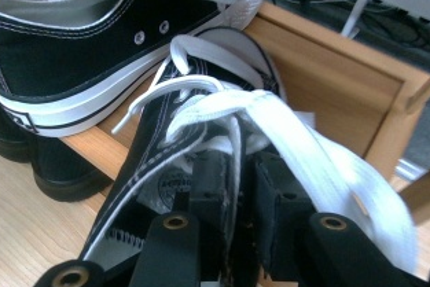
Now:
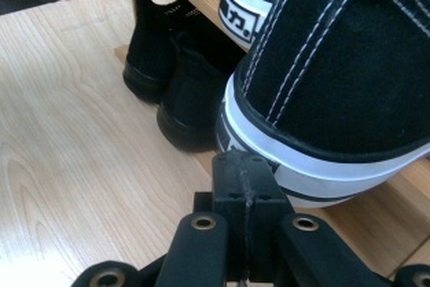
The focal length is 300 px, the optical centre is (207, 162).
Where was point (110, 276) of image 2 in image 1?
on the gripper
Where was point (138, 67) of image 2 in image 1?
[0, 136]
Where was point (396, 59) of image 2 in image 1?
moved
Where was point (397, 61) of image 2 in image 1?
moved
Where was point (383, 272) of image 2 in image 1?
hidden
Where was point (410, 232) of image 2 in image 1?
hidden
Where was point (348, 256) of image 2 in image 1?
on the gripper
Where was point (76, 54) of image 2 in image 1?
out of view
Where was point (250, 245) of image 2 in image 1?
moved
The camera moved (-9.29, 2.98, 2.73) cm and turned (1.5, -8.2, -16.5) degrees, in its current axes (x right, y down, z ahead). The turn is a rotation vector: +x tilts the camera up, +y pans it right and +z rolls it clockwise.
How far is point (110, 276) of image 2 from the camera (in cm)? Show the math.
In image 1: it moves with the camera, so can't triangulate
Depth ≈ 5.9 cm
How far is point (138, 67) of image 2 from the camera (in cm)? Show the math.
In image 1: (0, 136)
Lens distortion: small
Corrected for the turn = (0, 136) rotated by (-1.5, 8.2, 16.5) degrees = (71, 98)
Parallax in x = 71 − 138 = -67 px
Pixels from centre = 71 − 207 = -136 px
Depth = (focal length × move right − pixels from centre × move ahead) ÷ parallax = (300 × (-9.29) − (-136) × 2.73) ÷ (-67) = (-2787 − (-371.28)) ÷ (-67) = -2415.72 ÷ (-67) = 36.1 cm
